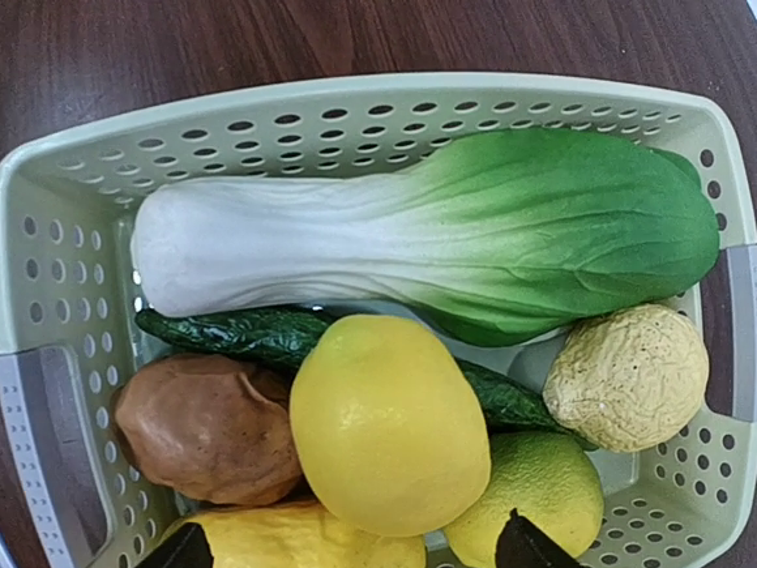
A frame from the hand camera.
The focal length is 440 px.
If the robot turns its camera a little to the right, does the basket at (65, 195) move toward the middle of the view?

no

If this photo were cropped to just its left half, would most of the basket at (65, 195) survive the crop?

yes

